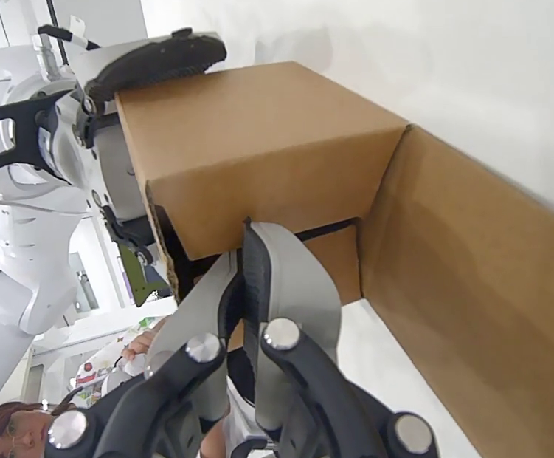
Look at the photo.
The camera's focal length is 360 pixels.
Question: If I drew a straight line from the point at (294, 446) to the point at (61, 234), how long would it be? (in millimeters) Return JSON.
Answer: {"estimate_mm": 391}

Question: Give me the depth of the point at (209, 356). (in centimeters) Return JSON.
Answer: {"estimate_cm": 7.9}

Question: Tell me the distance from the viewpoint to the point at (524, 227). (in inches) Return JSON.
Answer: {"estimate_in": 3.3}

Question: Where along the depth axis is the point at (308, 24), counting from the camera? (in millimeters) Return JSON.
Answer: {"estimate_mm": 148}

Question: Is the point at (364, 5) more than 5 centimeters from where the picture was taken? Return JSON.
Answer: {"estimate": true}

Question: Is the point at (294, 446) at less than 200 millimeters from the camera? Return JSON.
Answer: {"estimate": true}

